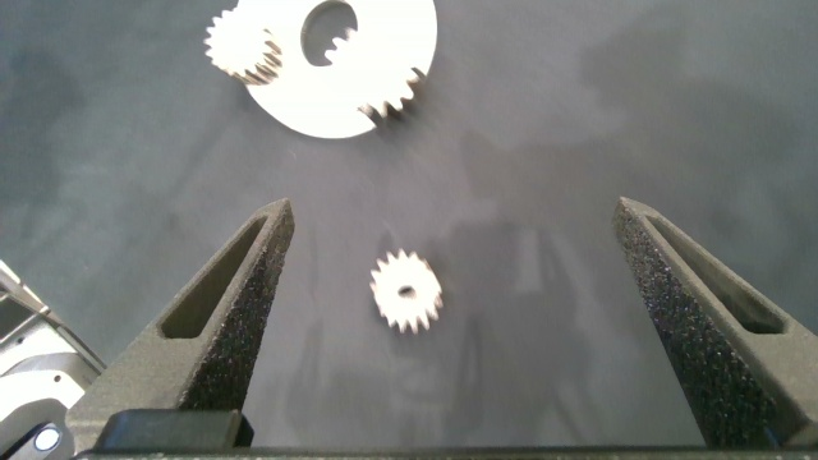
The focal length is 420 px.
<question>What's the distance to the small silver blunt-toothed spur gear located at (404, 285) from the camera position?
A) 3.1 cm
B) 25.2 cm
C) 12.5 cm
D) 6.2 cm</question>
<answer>B</answer>
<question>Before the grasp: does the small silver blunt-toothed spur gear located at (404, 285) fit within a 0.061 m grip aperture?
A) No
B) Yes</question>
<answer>B</answer>
